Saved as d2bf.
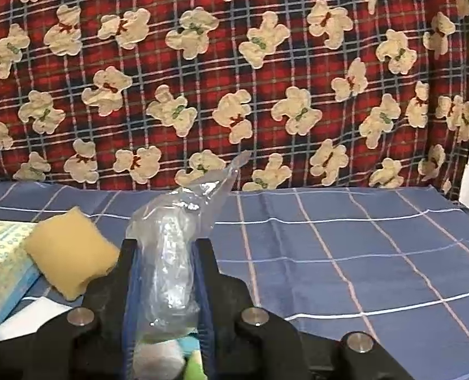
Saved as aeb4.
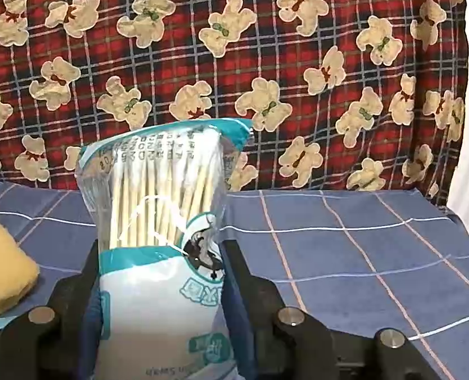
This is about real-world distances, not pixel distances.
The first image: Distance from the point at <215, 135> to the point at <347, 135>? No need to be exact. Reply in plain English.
About 21 centimetres apart.

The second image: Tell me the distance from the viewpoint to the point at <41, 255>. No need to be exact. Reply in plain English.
Approximately 29 centimetres.

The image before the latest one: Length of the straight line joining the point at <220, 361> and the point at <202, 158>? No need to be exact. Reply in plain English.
I'd say 46 centimetres.

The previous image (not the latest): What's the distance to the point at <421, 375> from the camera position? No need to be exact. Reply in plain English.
Approximately 19 centimetres.

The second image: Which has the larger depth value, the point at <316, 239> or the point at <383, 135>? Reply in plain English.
It's the point at <383, 135>.

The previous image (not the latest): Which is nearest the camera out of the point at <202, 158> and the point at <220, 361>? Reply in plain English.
The point at <220, 361> is closest.

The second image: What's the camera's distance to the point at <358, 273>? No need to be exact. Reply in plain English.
31 centimetres or so.

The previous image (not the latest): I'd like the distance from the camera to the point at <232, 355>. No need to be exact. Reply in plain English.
I'd say 7 centimetres.

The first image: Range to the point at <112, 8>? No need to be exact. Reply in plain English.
Its depth is about 41 centimetres.

